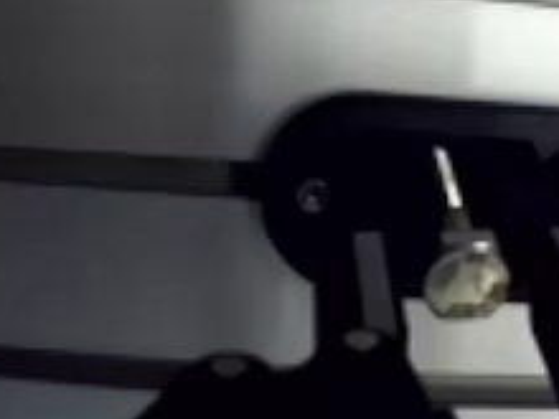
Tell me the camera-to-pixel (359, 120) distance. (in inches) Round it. 8
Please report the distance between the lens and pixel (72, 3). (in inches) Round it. 8
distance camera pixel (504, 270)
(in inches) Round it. 7
